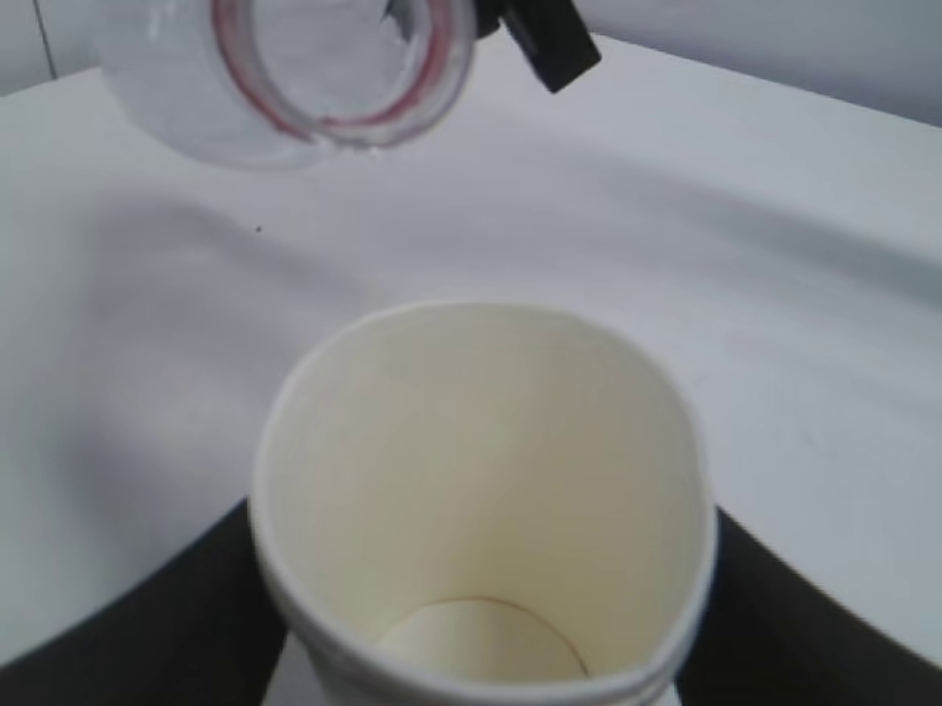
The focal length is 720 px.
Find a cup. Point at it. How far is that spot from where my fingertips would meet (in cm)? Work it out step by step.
Where the fingertips would meet: at (484, 519), depth: about 12.0 cm
Cup: at (482, 508), depth: about 14.9 cm
Forward = object depth - fingertip depth = 14.9 - 12.0 = 2.9 cm
Right of the fingertips: about 0.0 cm
Down from the fingertips: about 0.5 cm
Straight-line distance = sqrt(forward^2 + right^2 + down^2) = sqrt(2.9^2 + 0.0^2 + 0.5^2) = 2.9 cm
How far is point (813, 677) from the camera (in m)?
0.072
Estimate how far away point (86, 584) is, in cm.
20.1
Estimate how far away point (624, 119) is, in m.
0.515
